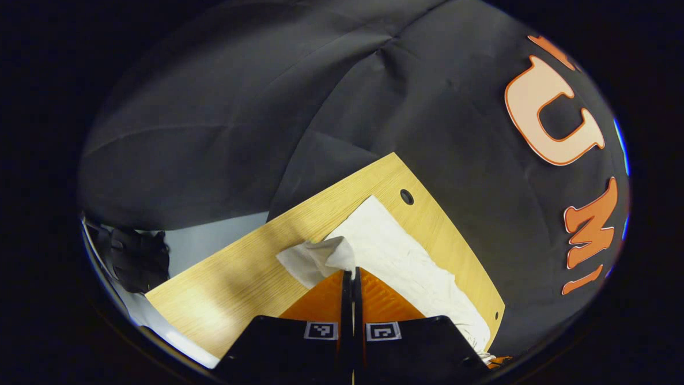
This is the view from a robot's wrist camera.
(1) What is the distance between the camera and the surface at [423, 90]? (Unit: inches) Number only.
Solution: 15
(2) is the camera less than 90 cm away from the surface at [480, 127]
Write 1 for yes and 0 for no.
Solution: 1
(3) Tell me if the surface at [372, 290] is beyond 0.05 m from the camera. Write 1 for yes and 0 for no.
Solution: 1
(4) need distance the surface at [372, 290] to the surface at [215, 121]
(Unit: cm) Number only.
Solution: 43
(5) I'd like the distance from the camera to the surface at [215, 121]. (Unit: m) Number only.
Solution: 0.30
